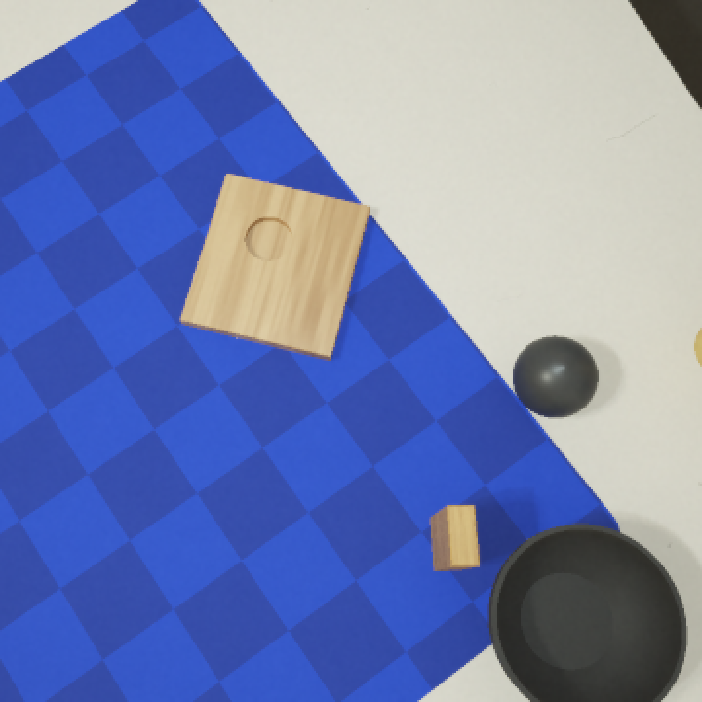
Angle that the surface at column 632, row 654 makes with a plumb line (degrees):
44 degrees
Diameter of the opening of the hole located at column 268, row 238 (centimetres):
3 centimetres
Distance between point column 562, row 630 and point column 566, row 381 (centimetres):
13 centimetres
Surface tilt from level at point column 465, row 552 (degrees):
0 degrees
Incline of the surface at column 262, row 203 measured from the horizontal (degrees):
0 degrees
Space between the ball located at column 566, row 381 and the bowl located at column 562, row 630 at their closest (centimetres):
6 centimetres
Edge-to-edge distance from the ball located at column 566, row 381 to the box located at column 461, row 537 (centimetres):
7 centimetres
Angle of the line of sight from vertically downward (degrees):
16 degrees
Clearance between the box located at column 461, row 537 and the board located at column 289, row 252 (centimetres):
10 centimetres
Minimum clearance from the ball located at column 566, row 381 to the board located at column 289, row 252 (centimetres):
10 centimetres
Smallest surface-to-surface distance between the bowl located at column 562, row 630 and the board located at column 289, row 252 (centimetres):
14 centimetres
